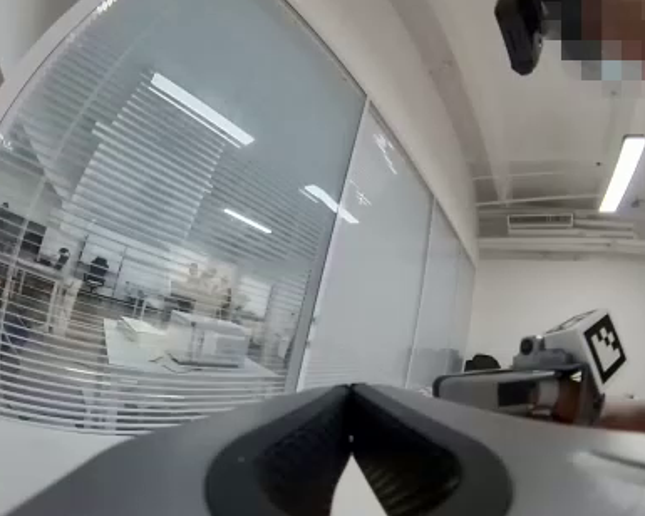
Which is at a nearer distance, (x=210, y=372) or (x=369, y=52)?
(x=210, y=372)

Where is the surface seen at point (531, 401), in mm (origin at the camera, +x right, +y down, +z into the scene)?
(164, 114, 145)

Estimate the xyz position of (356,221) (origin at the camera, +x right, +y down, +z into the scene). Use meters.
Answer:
(0.158, -0.172, 1.182)

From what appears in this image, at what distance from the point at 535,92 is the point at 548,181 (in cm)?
135.1

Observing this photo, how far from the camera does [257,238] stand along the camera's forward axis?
822 millimetres

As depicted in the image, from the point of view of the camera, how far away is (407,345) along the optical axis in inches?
64.20

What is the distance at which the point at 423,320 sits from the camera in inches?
71.66

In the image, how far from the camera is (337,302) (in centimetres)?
107.7

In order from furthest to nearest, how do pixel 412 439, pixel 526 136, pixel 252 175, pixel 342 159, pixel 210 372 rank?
pixel 526 136
pixel 342 159
pixel 252 175
pixel 210 372
pixel 412 439

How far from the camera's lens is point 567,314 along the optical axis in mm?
2496

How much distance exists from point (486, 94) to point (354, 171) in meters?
2.009

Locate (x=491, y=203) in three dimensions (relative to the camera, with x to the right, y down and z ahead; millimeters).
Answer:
(2377, -791, 3101)

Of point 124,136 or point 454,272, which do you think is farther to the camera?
point 454,272

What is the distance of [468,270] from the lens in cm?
300.9

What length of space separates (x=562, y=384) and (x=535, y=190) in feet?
12.628

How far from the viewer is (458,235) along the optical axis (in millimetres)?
2510

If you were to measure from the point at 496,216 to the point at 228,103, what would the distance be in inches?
152.36

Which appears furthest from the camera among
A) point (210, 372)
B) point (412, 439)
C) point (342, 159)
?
point (342, 159)

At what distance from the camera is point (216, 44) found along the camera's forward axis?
26.11 inches

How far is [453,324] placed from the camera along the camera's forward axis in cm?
250.3

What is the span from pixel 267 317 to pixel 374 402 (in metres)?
0.805

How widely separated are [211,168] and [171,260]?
0.955 ft

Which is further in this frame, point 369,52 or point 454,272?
point 454,272
